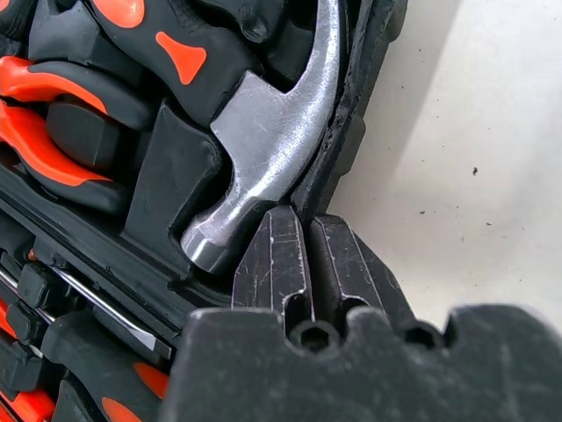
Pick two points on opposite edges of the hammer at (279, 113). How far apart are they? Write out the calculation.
Physical span ~ 8.1 cm
Edge pixels: (184, 252), (340, 26)
Span in the image = sqrt((340 - 184)**2 + (252 - 26)**2) = 275 px
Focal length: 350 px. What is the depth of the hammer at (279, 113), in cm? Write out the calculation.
Distance = focal length * physical span / span in the image = 350 * 8.1 / 275 = 10.3 cm
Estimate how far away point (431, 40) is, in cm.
11.1
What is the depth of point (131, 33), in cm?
11.3
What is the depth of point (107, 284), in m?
0.127
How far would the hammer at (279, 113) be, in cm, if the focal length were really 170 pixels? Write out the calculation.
Distance = focal length * physical span / span in the image = 170 * 8.1 / 275 = 5.0 cm
